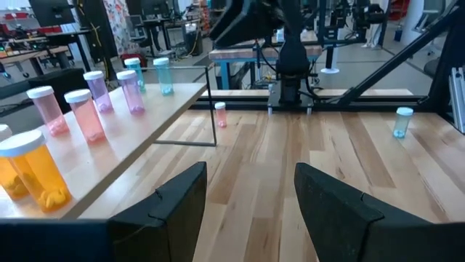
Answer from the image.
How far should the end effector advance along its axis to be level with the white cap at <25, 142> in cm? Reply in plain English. 6 cm in the pointing direction.
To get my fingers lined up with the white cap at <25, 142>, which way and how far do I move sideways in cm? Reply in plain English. Just about 16 cm to the left.
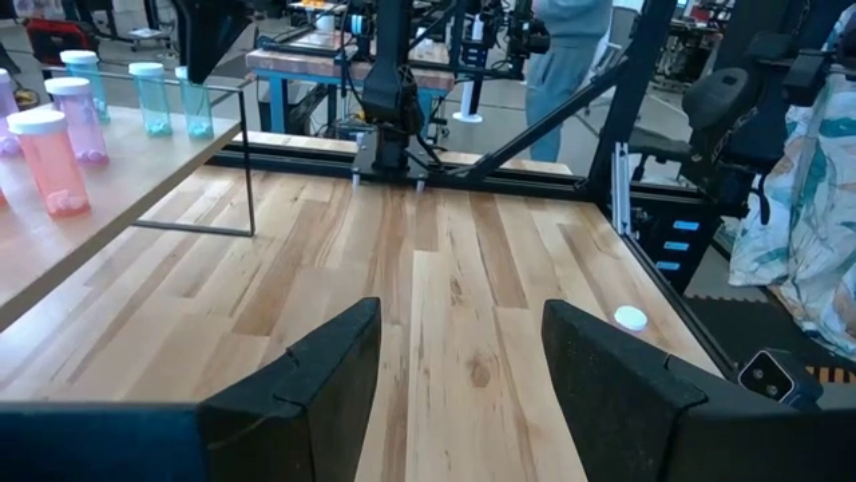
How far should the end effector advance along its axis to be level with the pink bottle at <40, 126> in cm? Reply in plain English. 17 cm in the pointing direction.
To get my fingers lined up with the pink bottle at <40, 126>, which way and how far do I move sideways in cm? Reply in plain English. Just about 24 cm to the left.
